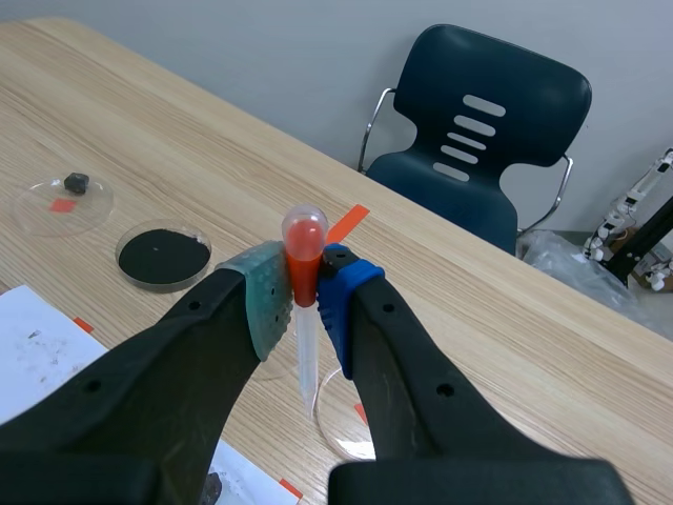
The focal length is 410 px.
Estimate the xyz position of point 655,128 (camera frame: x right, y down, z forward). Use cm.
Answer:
(104.0, -40.4, 134.9)

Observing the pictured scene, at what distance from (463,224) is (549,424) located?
745 mm

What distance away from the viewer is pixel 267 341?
0.358 ft

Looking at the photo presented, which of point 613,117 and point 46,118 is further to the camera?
point 613,117

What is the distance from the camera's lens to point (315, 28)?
3.344 feet

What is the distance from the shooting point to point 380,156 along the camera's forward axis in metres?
1.171

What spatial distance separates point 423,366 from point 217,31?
44.60 inches

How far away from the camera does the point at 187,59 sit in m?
1.039

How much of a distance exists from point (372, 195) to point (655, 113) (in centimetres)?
127.2

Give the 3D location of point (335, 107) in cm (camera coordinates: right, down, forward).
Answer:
(-2.0, -40.7, 117.2)

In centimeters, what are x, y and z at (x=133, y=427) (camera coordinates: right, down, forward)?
(-3.2, 2.7, 6.2)

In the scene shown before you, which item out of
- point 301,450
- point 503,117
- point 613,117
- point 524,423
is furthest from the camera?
point 613,117

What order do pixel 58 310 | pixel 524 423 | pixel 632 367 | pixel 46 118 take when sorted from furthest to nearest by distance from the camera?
pixel 46 118
pixel 632 367
pixel 524 423
pixel 58 310

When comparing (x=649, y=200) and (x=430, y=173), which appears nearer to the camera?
(x=430, y=173)

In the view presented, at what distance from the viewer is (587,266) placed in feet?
5.071

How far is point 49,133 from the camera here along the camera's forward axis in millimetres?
500

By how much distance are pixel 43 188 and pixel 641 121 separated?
1616 millimetres

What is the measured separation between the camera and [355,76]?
3.649 ft

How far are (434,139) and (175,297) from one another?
928 mm

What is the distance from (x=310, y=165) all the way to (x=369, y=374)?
512 millimetres

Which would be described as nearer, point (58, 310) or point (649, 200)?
point (58, 310)

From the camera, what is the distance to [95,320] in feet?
1.153

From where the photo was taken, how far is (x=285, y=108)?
3.804 ft
